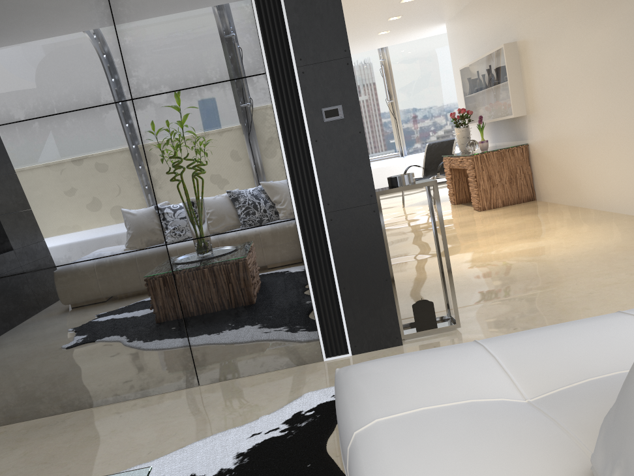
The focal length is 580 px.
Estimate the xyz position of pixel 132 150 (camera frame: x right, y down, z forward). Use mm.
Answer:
(-968, -459, 3031)

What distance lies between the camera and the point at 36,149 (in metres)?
3.01

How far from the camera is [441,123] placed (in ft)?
42.0

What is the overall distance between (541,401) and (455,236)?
16.2 ft

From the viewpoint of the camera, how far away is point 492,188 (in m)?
7.59

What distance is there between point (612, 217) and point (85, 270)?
15.8 feet

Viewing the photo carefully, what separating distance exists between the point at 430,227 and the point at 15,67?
2.33 meters

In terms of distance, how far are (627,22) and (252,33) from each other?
373cm

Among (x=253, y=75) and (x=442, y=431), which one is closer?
(x=442, y=431)

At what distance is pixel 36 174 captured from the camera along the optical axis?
3.02 meters

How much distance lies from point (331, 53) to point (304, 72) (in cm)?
17

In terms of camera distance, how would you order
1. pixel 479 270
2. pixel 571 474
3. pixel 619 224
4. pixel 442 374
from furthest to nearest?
pixel 619 224, pixel 479 270, pixel 442 374, pixel 571 474

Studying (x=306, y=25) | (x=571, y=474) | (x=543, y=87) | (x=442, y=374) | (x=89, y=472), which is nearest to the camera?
(x=571, y=474)

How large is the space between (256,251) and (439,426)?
1967mm

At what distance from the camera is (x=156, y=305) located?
315cm

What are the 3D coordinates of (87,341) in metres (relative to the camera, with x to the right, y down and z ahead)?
(-1.26, 0.56, 3.15)

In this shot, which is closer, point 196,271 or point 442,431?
point 442,431

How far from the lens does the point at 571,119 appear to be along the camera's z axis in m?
6.33

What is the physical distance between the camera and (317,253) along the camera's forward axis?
316 cm

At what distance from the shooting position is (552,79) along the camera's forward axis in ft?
21.5

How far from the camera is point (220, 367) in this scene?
3208 millimetres

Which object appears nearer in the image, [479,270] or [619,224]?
[479,270]

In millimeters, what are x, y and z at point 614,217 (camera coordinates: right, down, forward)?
(2869, -201, 5602)
